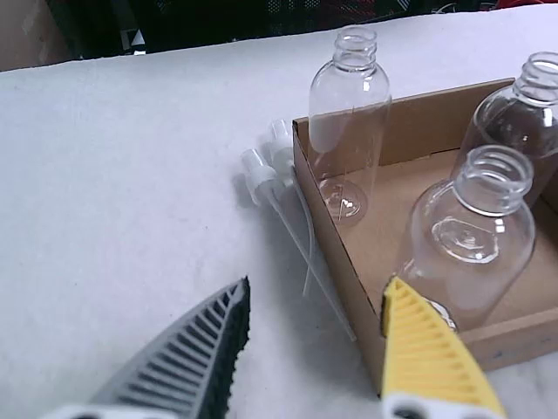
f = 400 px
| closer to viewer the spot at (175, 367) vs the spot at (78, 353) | spot at (175, 367) |
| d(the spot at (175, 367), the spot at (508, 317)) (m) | 0.19 |
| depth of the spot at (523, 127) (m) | 0.16 |
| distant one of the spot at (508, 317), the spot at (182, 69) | spot at (182, 69) |
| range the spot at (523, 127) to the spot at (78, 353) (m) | 0.23 |
